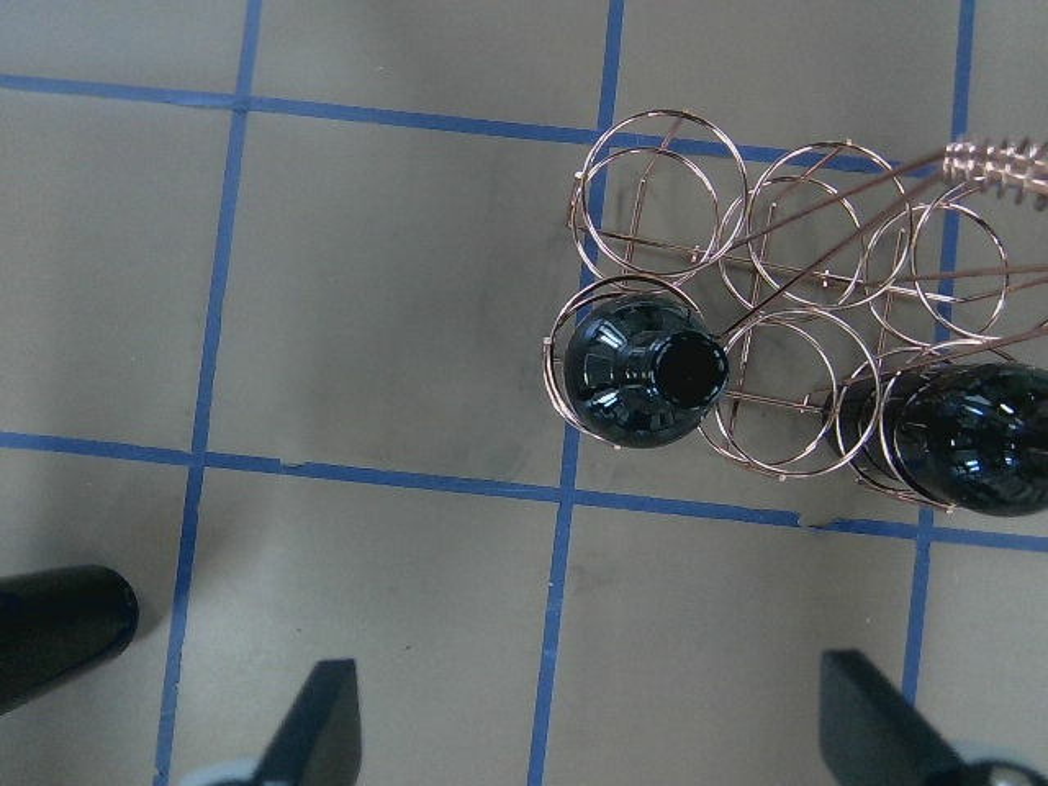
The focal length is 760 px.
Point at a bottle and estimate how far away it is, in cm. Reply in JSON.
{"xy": [645, 369], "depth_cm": 25.2}
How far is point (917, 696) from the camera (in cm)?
49.5
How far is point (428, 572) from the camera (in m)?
0.498
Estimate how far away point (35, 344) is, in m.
0.502
